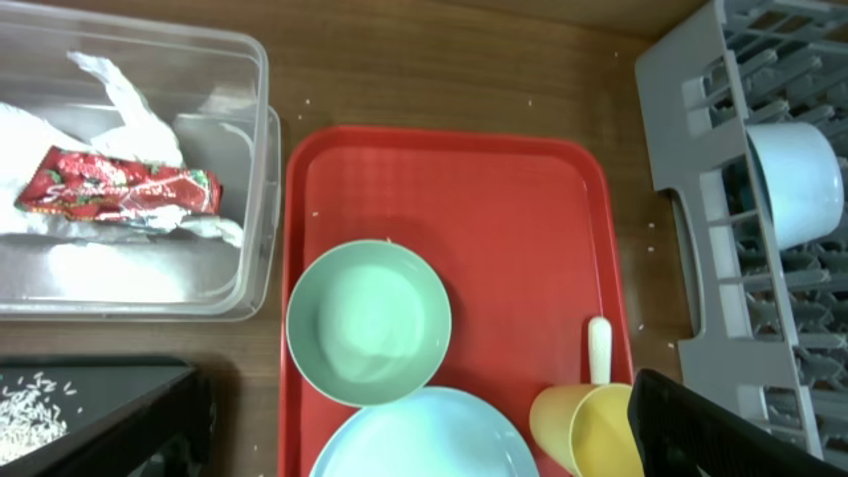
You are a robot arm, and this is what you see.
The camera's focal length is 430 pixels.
How far apart are the jaw tips and the cup located at (x=793, y=151)?
[A] 95 mm
[B] 47 mm
[C] 193 mm
[D] 390 mm
Answer: [D] 390 mm
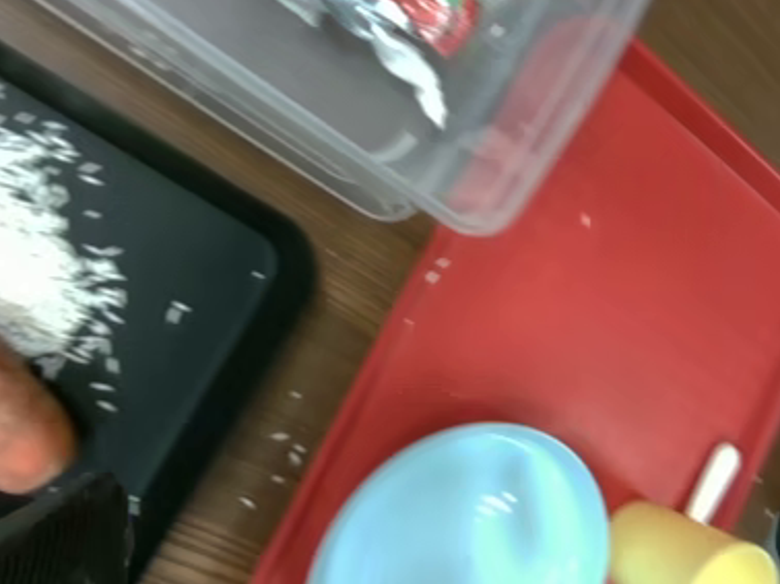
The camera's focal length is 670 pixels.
How far apart are the jaw tips and the cup located at (x=694, y=576)?
[A] 168 mm
[B] 309 mm
Answer: [B] 309 mm
